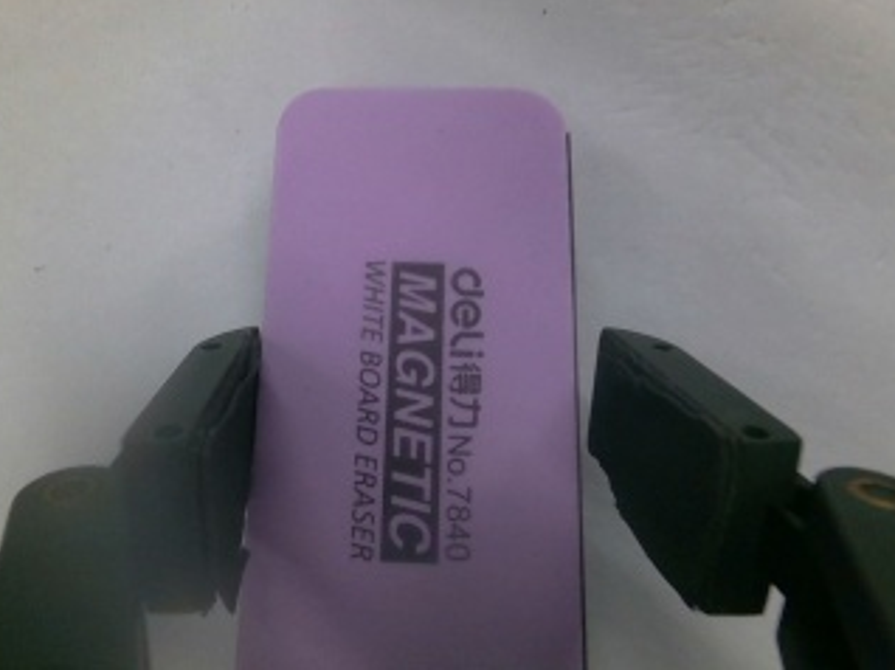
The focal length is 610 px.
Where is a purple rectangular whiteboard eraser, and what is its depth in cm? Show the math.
Position in the image: (412, 522)
Endpoints: (263, 380), (575, 380)
Size in the image = 575 - 263 = 312 px
Actual size ~ 4.2 cm
Distance from the camera = focal length * actual size / size in the image = 610 * 4.2 / 312 = 8.2 cm
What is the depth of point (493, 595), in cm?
7.7
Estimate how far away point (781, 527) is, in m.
0.06
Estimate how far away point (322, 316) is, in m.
0.09
